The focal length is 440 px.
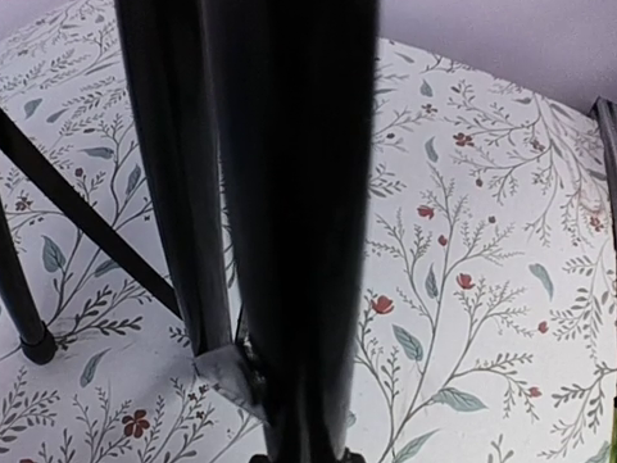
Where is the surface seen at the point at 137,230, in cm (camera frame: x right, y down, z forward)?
(-10.6, -0.1, 25.8)

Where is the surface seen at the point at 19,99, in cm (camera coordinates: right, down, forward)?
(-27.7, -13.1, 34.7)

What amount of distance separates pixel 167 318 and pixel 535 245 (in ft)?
0.791

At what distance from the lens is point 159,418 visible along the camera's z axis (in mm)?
187

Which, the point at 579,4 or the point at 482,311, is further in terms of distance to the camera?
the point at 579,4

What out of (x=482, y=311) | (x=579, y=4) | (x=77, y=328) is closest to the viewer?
(x=77, y=328)

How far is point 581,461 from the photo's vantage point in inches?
7.10

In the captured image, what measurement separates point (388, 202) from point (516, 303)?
0.107 metres

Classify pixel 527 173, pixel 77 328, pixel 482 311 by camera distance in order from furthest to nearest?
pixel 527 173, pixel 482 311, pixel 77 328

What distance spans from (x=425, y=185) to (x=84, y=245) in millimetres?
232

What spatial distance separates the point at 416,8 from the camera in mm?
451

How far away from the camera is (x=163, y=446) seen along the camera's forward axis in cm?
17.8

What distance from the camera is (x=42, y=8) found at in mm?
496

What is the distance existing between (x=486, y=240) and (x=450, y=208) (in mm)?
34

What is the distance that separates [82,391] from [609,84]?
592 millimetres

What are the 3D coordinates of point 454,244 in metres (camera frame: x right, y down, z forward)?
(0.094, 0.008, 0.270)

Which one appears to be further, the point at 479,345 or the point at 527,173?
the point at 527,173

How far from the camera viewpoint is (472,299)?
24.4cm

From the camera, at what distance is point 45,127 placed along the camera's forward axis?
320 millimetres

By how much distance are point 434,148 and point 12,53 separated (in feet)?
1.580

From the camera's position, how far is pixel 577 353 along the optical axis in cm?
22.3

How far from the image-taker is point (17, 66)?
0.390 meters
